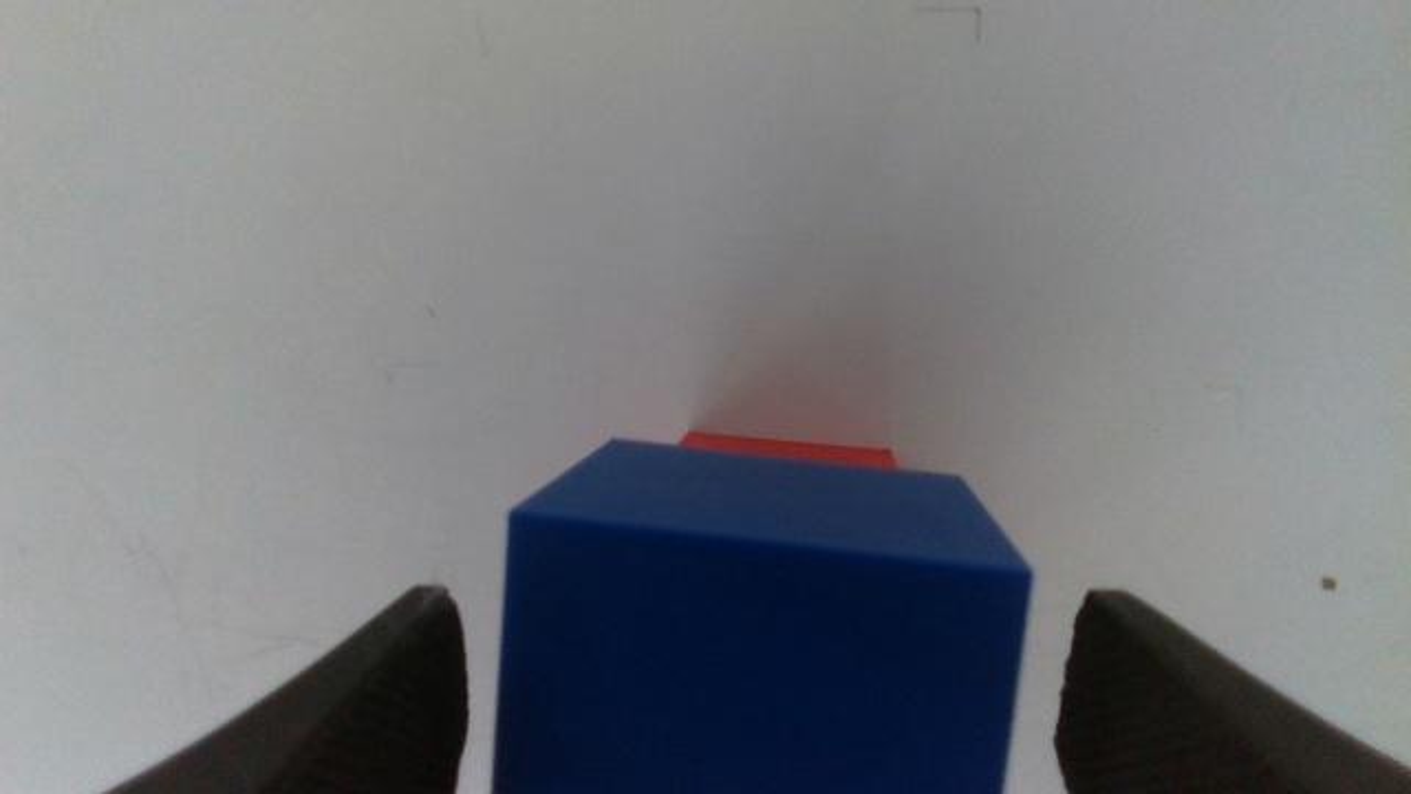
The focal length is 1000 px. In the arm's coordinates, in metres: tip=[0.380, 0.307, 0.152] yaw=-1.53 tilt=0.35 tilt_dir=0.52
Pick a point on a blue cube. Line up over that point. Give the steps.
Blue cube: pixel (759, 629)
Where the gripper would land: (777, 617)
Error right in the image ≈ -0.002 m
Error up in the image ≈ -0.002 m
Image right, in the arm's axes = (cos(yaw), sin(yaw)) = (cos(-1.53), sin(-1.53)) = (0.041, -0.999)
Image up, in the arm's axes = (-sin(yaw), cos(yaw)) = (0.999, 0.041)
Move = error right × image right + error up × image up = -0.002 × (0.041, -0.999) + (-0.002) × (0.999, 0.041) = (-0.002, 0.002) m
Target = tip + move = (0.380, 0.307) + (-0.002, 0.002) = (0.378, 0.309) m
Distance to move = √((-0.002)² + 0.002²) = 0.003 m
Lined up before the move (within 0.02 m)? 0.003 < 0.02, so yes
